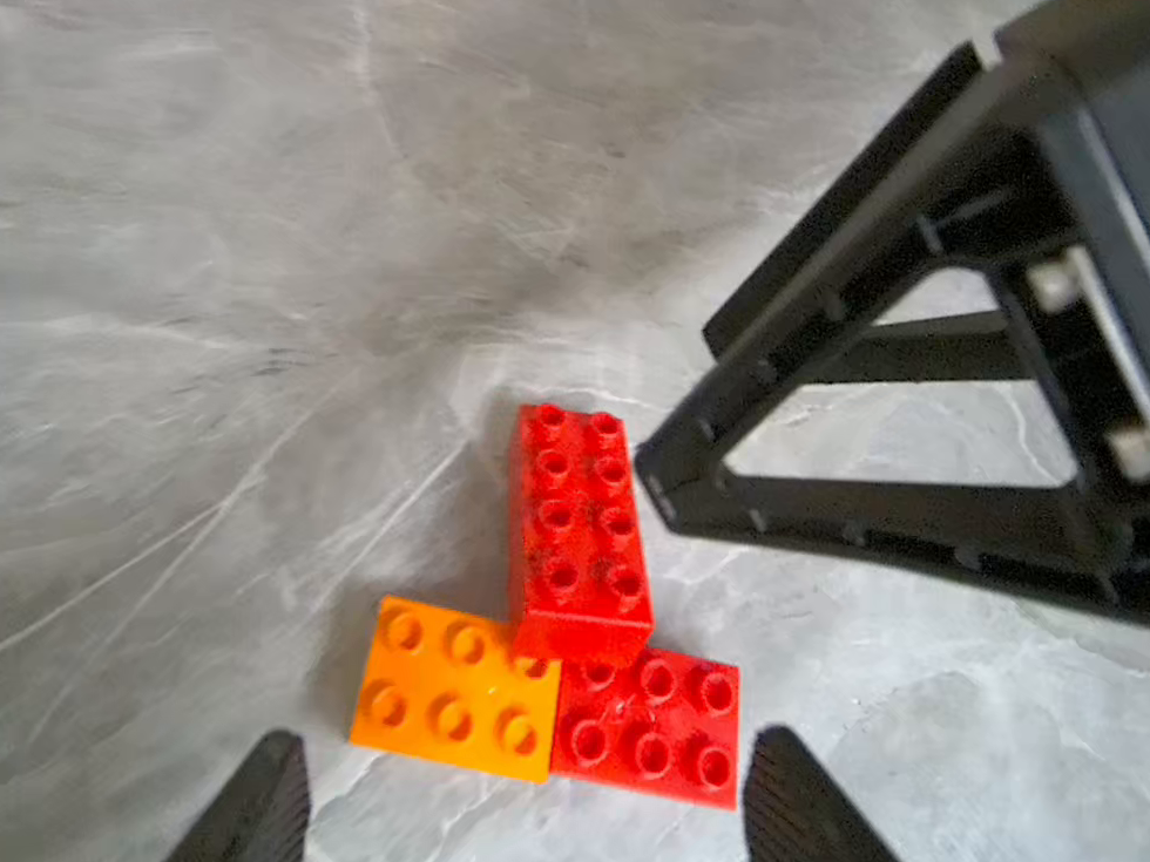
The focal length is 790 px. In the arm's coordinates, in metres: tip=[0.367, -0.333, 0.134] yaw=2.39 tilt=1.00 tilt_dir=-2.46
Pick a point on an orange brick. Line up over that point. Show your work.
Orange brick: pixel (457, 703)
Going straight down, the gripper lands at: (428, 795)
Error right in the picture ≈ 0.004 m
Error up in the picture ≈ 0.018 m
Picture right, in the arm's axes = (cos(yaw), sin(yaw)) = (cos(2.39), sin(2.39)) = (-0.731, 0.683)
Picture up, in the arm's axes = (-sin(yaw), cos(yaw)) = (-0.683, -0.731)
Move = error right × picture right + error up × picture up = 0.004 × (-0.731, 0.683) + 0.018 × (-0.683, -0.731) = (-0.015, -0.010) m
Goal = tip + move = (0.367, -0.333) + (-0.015, -0.010) = (0.352, -0.343) m
Distance to move = √((-0.015)² + (-0.010)²) = 0.018 m
Already lined up (within 0.02 m)? 0.018 < 0.02, so yes
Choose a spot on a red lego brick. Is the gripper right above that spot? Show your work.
Red lego brick: pixel (582, 615)
Going straight down, the gripper lands at: (428, 795)
Error right in the picture ≈ 0.031 m
Error up in the picture ≈ 0.034 m
Picture right, in the arm's axes = (cos(yaw), sin(yaw)) = (cos(2.39), sin(2.39)) = (-0.731, 0.683)
Picture up, in the arm's axes = (-sin(yaw), cos(yaw)) = (-0.683, -0.731)
Move = error right × picture right + error up × picture up = 0.031 × (-0.731, 0.683) + 0.034 × (-0.683, -0.731) = (-0.046, -0.004) m
Goal = tip + move = (0.367, -0.333) + (-0.046, -0.004) = (0.321, -0.337) m
Distance to move = √((-0.046)² + (-0.004)²) = 0.046 m
Lined up (within 0.02 m)? 0.046 ≥ 0.02, so no
